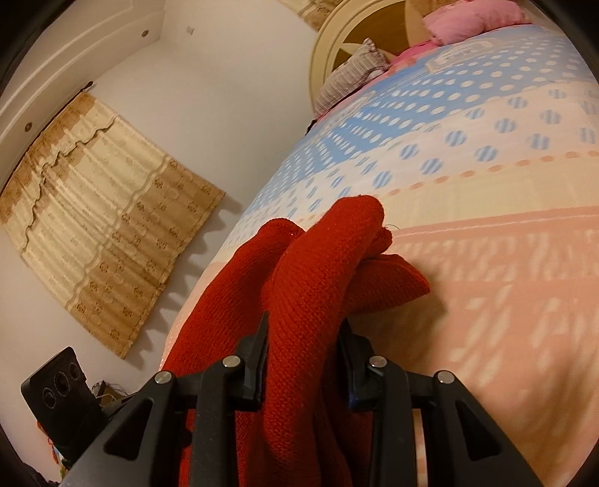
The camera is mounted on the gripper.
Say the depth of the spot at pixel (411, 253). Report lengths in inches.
about 6.7 in
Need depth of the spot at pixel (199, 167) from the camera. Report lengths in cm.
about 164.8 cm
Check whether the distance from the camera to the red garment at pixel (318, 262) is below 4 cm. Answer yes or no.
no
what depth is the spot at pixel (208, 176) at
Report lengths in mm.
about 1692 mm
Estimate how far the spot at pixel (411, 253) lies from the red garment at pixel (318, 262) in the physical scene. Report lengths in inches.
about 4.4 in
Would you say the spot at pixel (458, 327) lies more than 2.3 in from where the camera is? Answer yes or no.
yes
